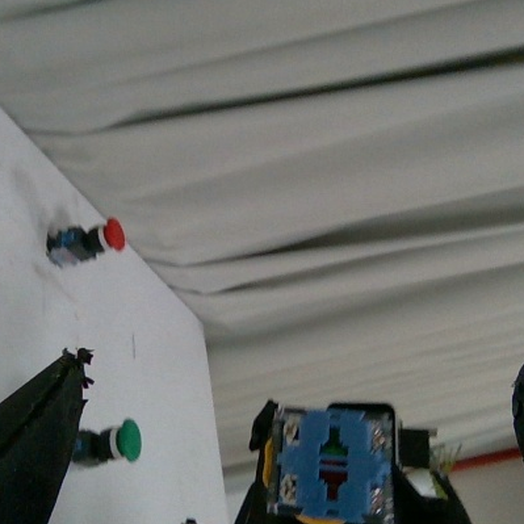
<question>The gripper needs to line up with the green button at [112, 441]; what side-to-side move does that take (mm)?</question>
<answer>128 mm to the left</answer>
<question>In the direction the gripper is pointing, how far off is the green button at [112, 441] (mm)?</question>
<answer>about 236 mm</answer>
<question>In the picture from the camera on the wrist, what's the up/down difference between the green button at [112, 441] and the gripper's direction line (mm)?</question>
<answer>310 mm down</answer>
